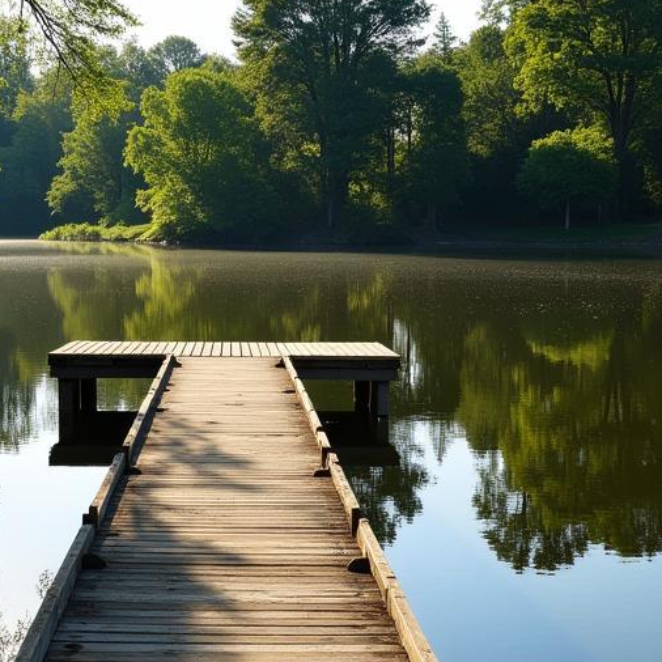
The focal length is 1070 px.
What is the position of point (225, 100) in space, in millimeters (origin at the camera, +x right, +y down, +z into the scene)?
(-7288, -15992, 73293)

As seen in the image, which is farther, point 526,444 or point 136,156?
point 136,156

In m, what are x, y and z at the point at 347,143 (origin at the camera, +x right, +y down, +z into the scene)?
(0.98, -11.60, 66.09)

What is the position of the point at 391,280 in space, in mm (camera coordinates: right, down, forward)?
(2159, -1837, 39025)

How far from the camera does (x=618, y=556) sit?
31.5ft

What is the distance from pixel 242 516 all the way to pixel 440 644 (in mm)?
1812

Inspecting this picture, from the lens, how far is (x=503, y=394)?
1732 centimetres

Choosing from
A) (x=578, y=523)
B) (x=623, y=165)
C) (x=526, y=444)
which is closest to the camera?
(x=578, y=523)

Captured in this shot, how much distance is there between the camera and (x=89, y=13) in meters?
21.3

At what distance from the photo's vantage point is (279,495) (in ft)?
30.0

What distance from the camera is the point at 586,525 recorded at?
34.5 ft

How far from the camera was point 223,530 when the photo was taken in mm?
8133

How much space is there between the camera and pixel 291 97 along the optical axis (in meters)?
67.9

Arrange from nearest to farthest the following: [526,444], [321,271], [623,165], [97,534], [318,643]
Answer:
[318,643]
[97,534]
[526,444]
[321,271]
[623,165]

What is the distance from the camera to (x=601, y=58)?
6177 centimetres

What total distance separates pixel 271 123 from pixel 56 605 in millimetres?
64719

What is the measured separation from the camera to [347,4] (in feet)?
220

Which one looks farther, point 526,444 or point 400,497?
point 526,444

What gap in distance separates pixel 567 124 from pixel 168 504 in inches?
2633

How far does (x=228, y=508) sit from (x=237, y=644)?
9.09 feet

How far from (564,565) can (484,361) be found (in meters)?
11.3

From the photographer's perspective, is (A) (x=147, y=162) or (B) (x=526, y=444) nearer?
(B) (x=526, y=444)

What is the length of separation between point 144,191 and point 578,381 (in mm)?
63296
